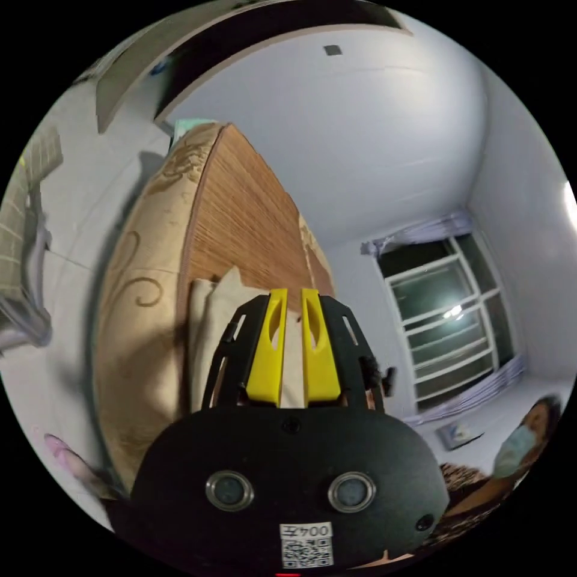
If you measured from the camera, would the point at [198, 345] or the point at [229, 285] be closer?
point at [198, 345]
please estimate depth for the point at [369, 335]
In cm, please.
257.3
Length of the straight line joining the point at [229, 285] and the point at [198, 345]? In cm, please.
19.0
